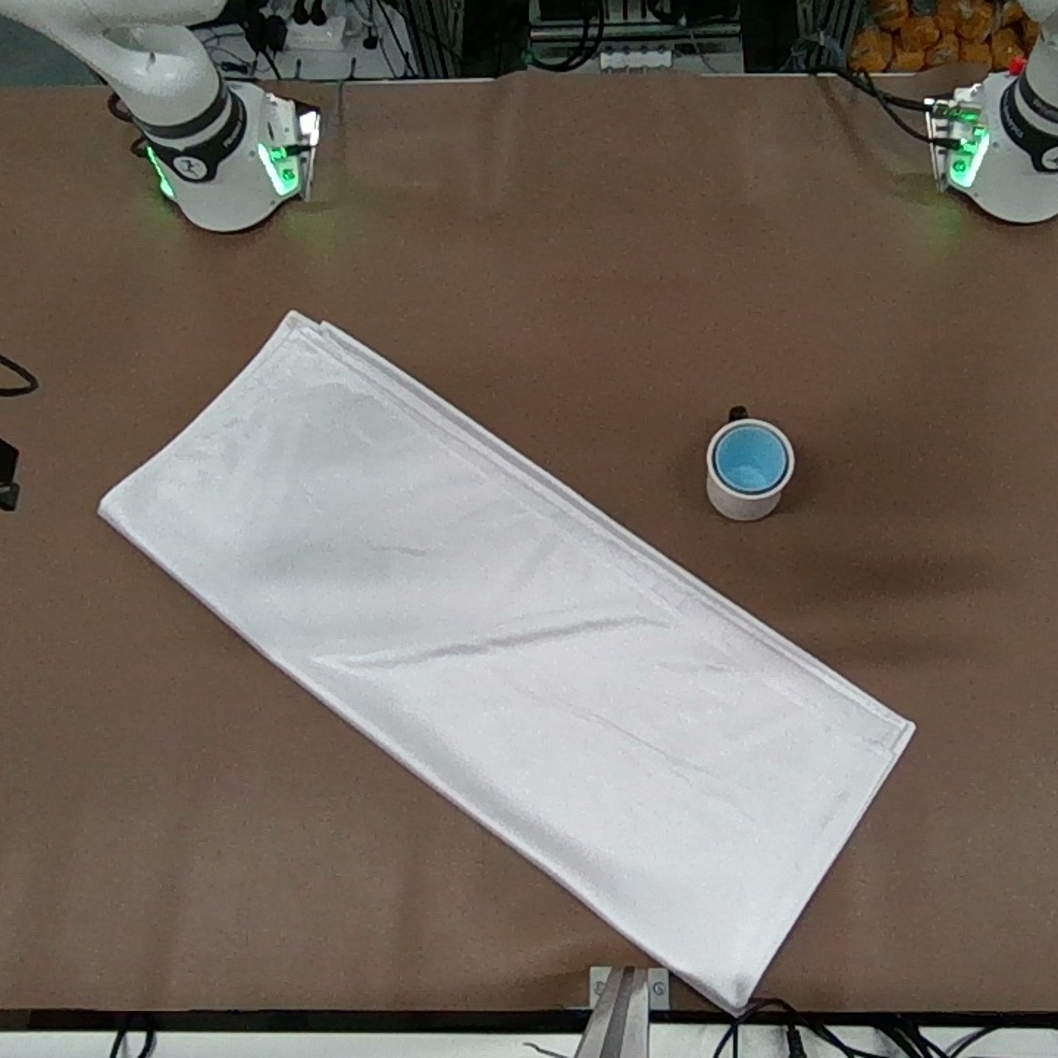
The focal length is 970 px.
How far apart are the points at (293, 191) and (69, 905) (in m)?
0.898
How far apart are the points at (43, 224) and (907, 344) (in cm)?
113.6
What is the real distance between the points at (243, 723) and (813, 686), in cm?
62.1
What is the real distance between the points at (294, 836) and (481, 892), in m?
0.206
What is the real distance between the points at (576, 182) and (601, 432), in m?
0.361
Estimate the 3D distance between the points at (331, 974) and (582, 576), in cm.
48.1
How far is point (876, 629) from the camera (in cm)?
107.2
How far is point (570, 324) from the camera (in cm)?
121.4
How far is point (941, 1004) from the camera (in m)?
0.948
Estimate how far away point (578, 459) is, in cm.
115.2
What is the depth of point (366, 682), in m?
1.061
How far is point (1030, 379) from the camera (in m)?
1.175
